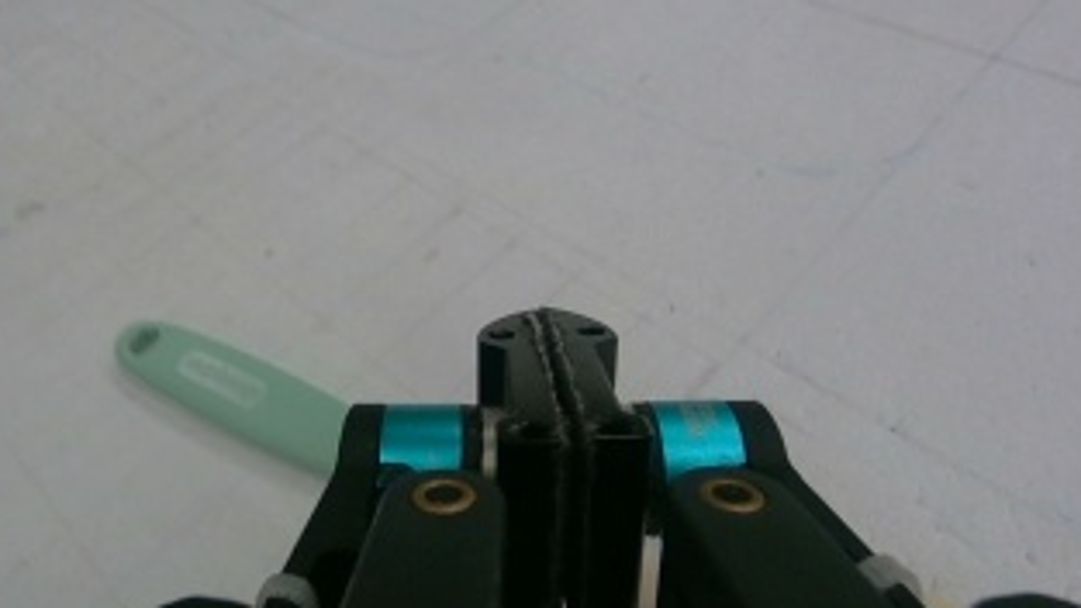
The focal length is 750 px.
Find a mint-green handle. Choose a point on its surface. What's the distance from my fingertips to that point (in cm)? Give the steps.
Where the fingertips would meet: at (521, 392), depth ≈ 11.2 cm
Mint-green handle: at (240, 392), depth ≈ 17.1 cm
Ahead = object depth - fingertip depth = 17.1 - 11.2 = 5.9 cm
Right of the fingertips ≈ -5.9 cm
Down from the fingertips ≈ 0.3 cm
Straight-line distance = √(ahead² + right² + down²) = √(5.9² + (-5.9)² + 0.3²) = 8.3 cm
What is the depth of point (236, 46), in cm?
26.0
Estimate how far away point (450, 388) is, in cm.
16.4
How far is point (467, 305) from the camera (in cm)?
17.8
